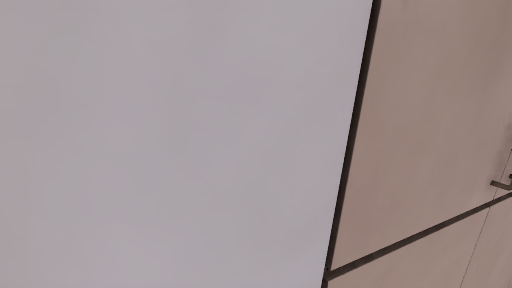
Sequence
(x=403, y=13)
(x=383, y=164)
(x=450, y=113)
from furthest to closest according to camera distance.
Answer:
(x=450, y=113) > (x=383, y=164) > (x=403, y=13)

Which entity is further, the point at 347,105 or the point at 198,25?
the point at 347,105

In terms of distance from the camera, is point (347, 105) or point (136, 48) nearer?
point (136, 48)

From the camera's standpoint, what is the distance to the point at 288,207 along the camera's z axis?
0.797ft

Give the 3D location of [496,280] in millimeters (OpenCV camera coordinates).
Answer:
(706, 401, 750)

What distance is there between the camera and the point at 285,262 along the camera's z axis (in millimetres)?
264

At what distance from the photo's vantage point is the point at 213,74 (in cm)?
17.1

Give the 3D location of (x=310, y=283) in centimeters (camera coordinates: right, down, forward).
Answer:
(6.3, 16.2, 29.7)

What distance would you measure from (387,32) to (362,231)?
0.22 metres

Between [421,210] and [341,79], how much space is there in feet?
0.89

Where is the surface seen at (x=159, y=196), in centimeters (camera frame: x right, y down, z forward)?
(-6.7, 3.6, 17.7)

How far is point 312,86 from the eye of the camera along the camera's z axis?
0.21 metres

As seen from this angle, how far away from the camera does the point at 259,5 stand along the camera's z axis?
173mm

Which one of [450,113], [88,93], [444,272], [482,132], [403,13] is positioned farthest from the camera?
[444,272]

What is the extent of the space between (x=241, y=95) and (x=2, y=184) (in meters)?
0.14

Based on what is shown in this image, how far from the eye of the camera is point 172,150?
172mm

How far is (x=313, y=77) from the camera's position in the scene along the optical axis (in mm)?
213

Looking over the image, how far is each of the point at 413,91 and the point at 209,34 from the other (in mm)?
235

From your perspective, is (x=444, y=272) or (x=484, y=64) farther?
(x=444, y=272)

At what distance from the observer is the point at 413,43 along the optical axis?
0.845 ft

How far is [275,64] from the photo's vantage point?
0.630ft

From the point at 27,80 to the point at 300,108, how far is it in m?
0.17

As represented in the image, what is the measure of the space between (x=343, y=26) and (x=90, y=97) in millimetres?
194
